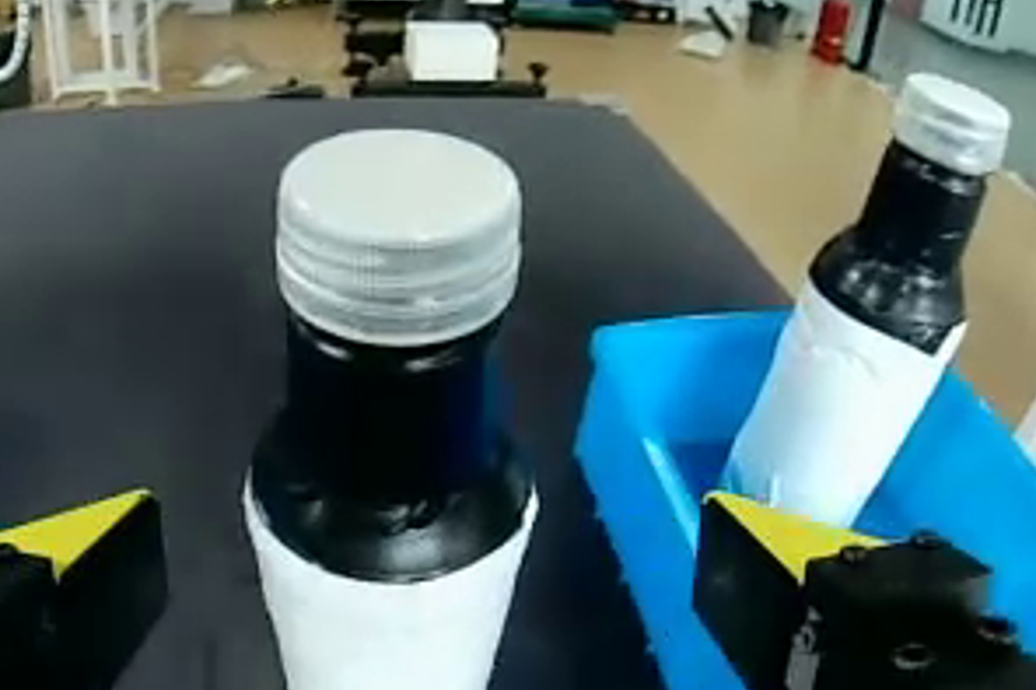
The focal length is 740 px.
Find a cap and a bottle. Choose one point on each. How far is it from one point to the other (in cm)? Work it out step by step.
Cap: at (400, 218), depth ≈ 10.7 cm
Bottle: at (873, 330), depth ≈ 21.2 cm
Difference in the image plane ≈ 14.4 cm
Depth difference = 21.2 − 10.7 = 10.5 cm
Distance = √(difference in the image plane² + depth difference²) = √(14.4² + 10.5²) = 17.8 cm
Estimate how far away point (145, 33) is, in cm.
288.9
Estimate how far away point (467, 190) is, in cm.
11.5
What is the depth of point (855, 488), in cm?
24.5
